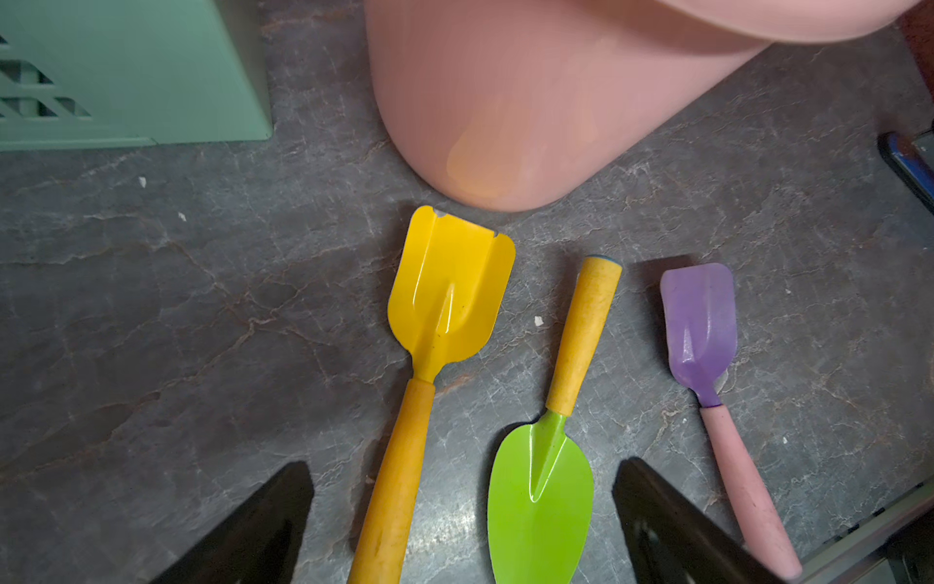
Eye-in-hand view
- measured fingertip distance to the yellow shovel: 13.9 cm
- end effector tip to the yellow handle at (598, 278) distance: 16.0 cm
